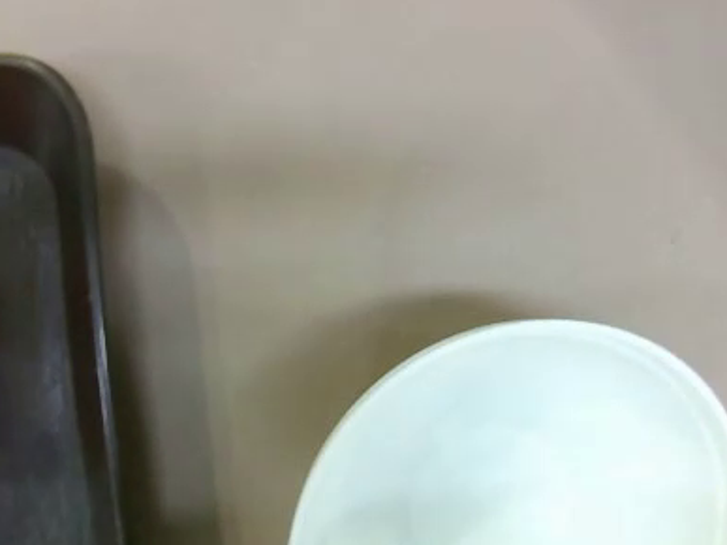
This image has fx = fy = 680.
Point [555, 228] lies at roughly 0.185 metres from the camera.
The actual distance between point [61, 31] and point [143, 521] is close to 0.131 metres.
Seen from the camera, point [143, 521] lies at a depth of 0.163 metres.
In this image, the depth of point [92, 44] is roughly 0.161 metres.
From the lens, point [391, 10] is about 0.175 metres away.
